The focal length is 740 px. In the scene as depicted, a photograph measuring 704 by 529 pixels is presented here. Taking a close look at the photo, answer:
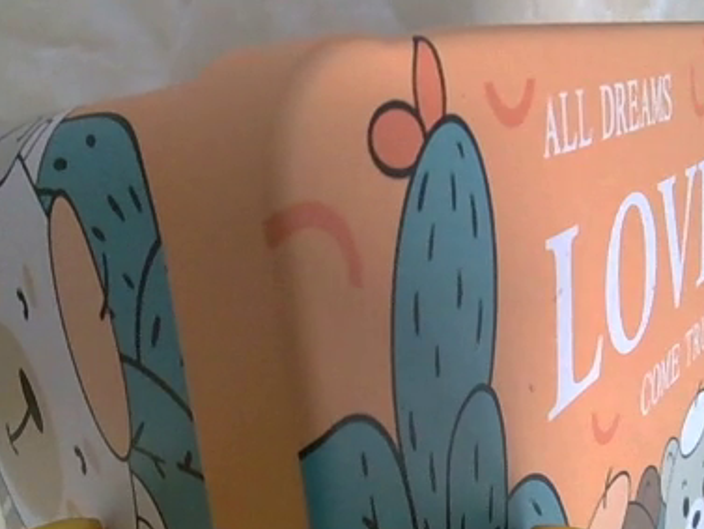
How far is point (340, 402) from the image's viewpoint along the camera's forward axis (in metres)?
0.063

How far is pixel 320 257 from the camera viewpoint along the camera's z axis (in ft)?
0.200

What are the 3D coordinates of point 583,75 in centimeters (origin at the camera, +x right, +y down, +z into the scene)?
(3.1, -2.5, 10.1)

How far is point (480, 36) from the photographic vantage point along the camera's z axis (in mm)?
83

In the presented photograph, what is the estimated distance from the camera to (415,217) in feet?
0.233

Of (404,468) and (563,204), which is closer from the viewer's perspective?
(404,468)

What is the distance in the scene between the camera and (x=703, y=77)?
0.143 m

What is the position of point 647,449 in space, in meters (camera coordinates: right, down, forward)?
(0.050, 0.032, 0.127)

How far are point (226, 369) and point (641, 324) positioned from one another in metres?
0.080

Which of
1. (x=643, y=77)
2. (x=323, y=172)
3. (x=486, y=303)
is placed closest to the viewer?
(x=323, y=172)

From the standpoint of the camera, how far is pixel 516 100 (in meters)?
0.086

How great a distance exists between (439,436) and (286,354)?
0.023 meters

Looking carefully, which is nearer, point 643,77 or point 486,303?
point 486,303

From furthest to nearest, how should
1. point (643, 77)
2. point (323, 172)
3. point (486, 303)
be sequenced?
1. point (643, 77)
2. point (486, 303)
3. point (323, 172)

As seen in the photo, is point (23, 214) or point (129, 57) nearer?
point (23, 214)

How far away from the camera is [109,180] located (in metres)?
0.070

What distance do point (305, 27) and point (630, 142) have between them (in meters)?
0.080

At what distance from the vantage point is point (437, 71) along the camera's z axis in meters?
0.074

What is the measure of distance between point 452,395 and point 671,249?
0.073 metres

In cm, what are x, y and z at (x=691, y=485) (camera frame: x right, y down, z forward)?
(6.9, 4.5, 15.1)

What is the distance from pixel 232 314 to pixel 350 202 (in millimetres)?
14

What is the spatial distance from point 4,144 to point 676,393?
0.121 metres

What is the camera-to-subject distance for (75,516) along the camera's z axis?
9.3 centimetres
